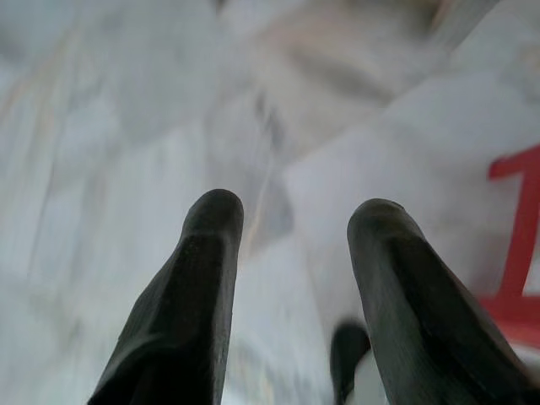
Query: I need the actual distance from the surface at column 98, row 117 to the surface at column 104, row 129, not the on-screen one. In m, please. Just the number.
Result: 0.04
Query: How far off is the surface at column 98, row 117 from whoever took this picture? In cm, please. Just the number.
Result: 81
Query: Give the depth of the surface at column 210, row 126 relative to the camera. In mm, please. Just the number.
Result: 773
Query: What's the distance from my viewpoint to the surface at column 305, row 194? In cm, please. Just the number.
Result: 69
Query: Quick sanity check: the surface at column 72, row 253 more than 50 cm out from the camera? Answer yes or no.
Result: yes
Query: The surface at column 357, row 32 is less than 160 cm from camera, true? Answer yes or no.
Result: yes
